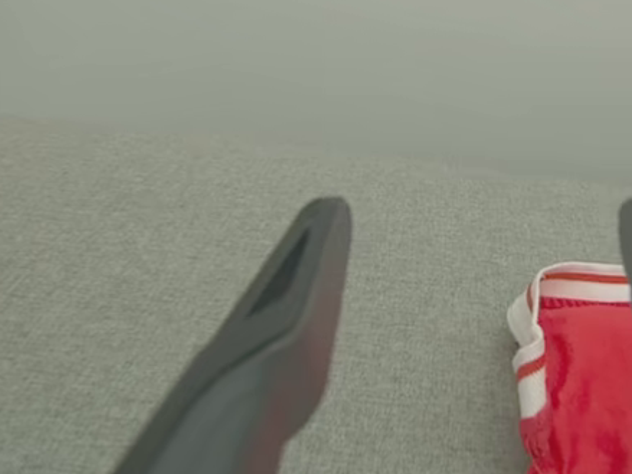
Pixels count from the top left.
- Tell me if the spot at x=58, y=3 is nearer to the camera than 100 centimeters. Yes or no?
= yes
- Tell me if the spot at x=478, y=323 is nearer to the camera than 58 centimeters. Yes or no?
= yes
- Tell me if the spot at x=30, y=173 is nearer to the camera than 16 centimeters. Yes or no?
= no
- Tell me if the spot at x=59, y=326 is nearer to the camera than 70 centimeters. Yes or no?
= yes
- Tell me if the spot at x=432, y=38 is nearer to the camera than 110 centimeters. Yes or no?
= yes
